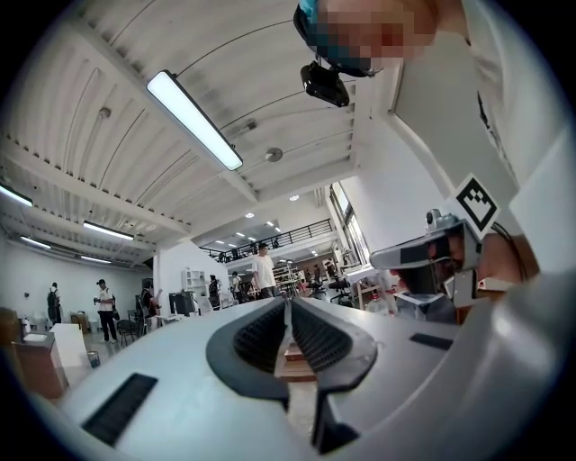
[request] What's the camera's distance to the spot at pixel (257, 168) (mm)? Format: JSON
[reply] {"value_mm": 2023}
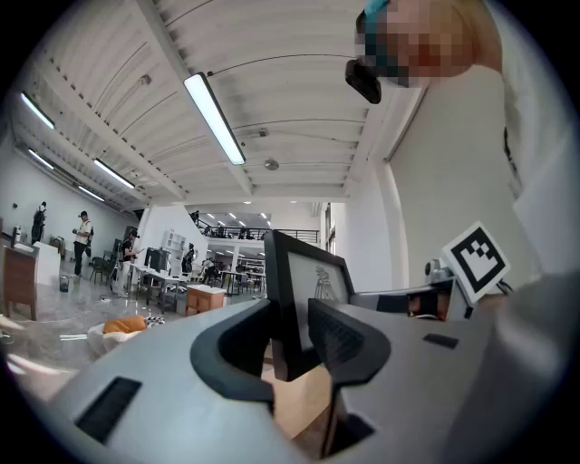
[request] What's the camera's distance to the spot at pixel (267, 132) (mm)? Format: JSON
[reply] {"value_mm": 1579}
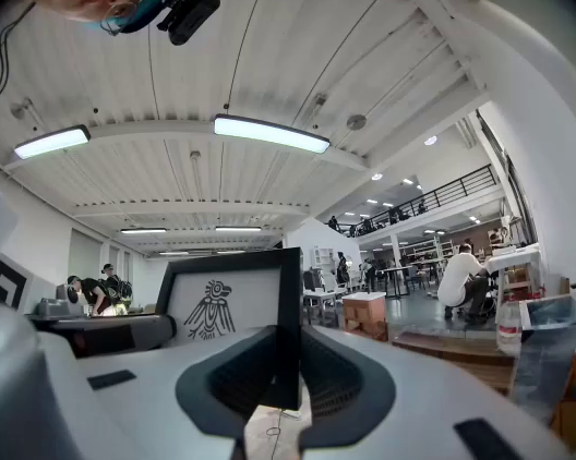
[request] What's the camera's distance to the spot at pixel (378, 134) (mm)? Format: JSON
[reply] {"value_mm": 1990}
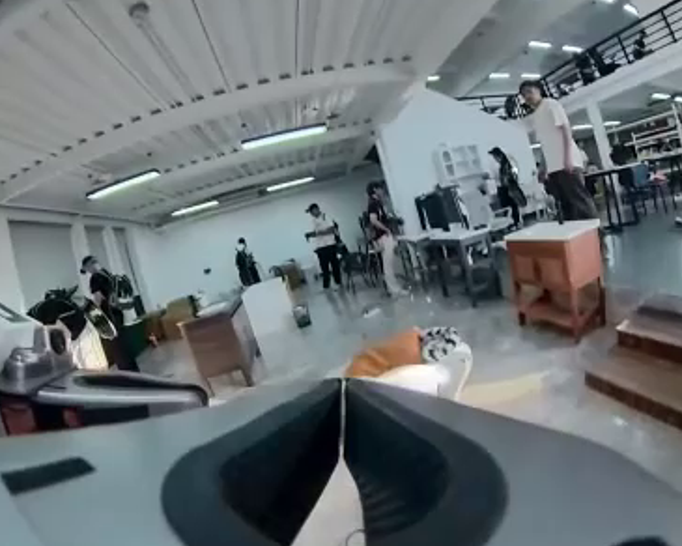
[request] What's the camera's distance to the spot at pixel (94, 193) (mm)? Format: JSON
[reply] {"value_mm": 3168}
